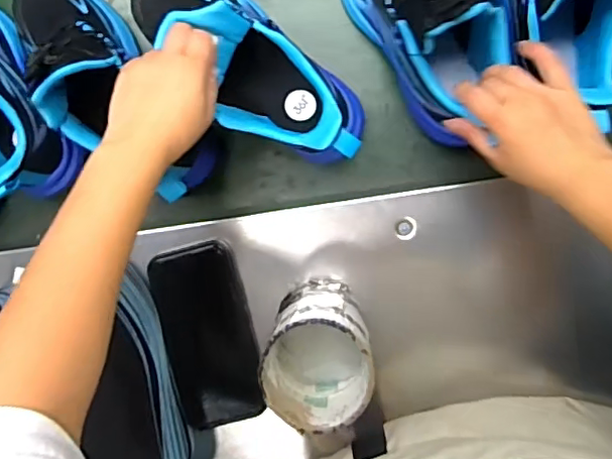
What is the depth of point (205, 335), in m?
0.523
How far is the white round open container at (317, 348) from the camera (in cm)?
46.5
